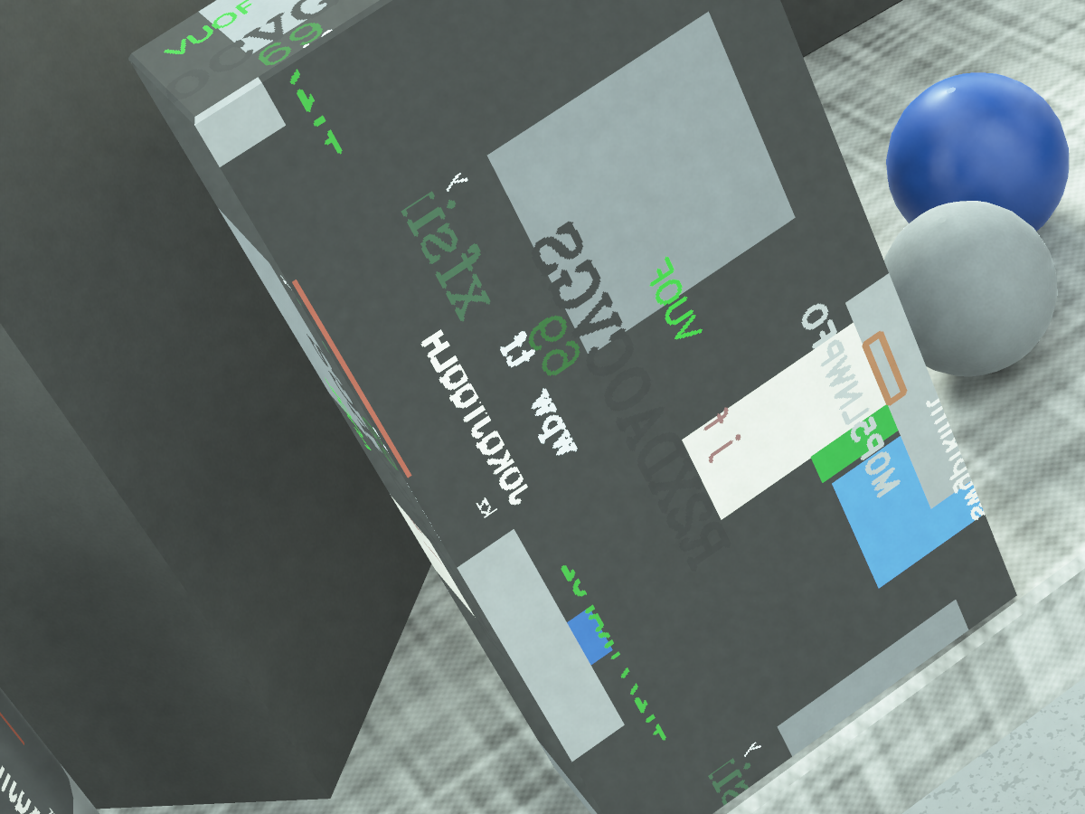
Measured point to point, the ball located at (973,286) and the spot at (9,15) are 21.1cm apart.
distance from the spot at (781,421) to the spot at (278,179) is roughly 11.3cm
Measured from the camera, the ball located at (973,286) is 49.3cm away.
